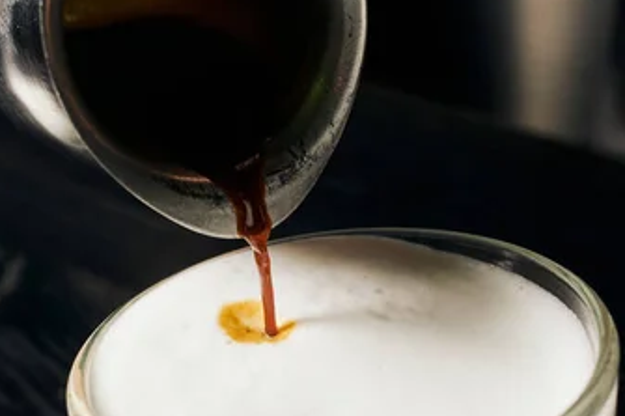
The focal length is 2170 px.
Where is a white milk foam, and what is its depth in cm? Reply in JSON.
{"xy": [338, 370], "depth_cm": 33.9}
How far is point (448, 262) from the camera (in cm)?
37.0
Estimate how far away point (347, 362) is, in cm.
34.0
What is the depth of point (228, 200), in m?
0.38
